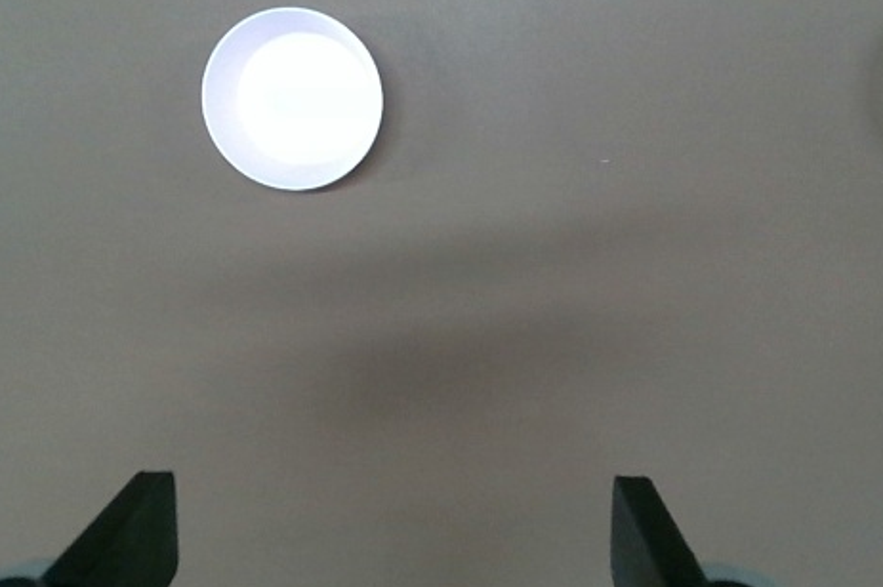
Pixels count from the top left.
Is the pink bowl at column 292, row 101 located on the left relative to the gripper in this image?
Yes
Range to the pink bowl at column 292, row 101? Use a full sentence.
In this image, the depth of the pink bowl at column 292, row 101 is roughly 20.7 inches.
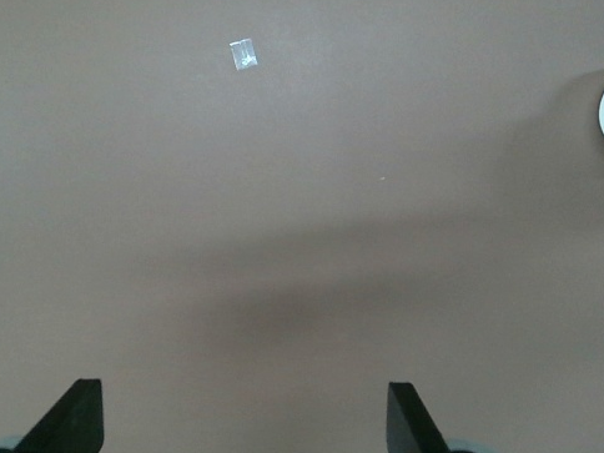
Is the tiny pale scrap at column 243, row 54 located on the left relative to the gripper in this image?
Yes
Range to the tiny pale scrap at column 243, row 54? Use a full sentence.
In this image, the depth of the tiny pale scrap at column 243, row 54 is roughly 21.0 inches.
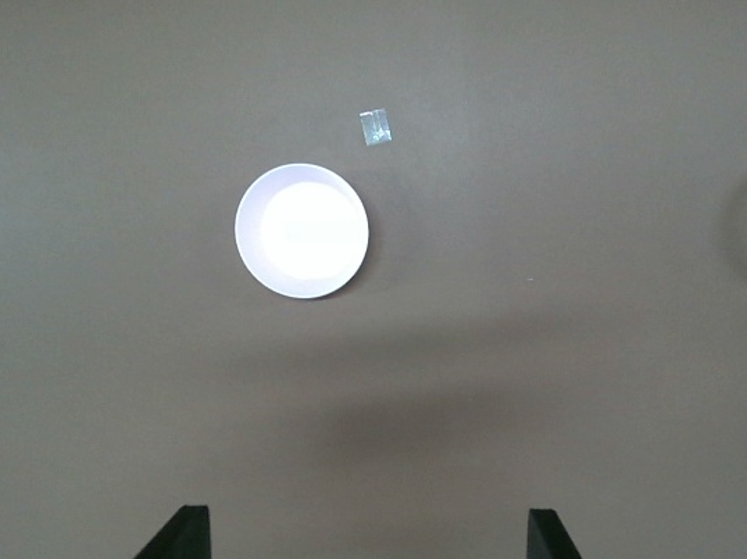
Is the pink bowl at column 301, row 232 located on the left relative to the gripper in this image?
Yes
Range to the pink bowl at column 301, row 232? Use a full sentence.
In this image, the depth of the pink bowl at column 301, row 232 is roughly 20.4 inches.
